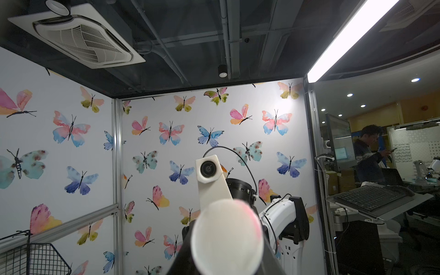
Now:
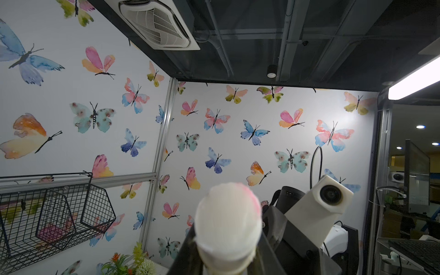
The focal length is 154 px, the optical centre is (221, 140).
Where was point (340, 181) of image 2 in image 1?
[291, 160]
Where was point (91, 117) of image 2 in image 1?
[14, 166]
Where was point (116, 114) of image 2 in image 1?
[48, 155]
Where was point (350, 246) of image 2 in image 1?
[298, 213]
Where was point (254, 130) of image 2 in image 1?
[210, 133]
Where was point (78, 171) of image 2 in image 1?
[10, 233]
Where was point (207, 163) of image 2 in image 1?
[171, 177]
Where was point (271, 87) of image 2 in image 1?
[217, 89]
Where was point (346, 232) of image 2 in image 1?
[292, 202]
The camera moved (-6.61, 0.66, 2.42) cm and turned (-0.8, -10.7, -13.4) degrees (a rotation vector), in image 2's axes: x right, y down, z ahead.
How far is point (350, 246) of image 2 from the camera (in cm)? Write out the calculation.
In image 1: (298, 213)
Lens distortion: small, but non-square pixels can throw off triangulation
Estimated depth: about 37.9 cm
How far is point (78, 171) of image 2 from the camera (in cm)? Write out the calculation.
In image 1: (10, 233)
Lens distortion: small, but non-square pixels can throw off triangulation
Estimated depth: about 53.3 cm
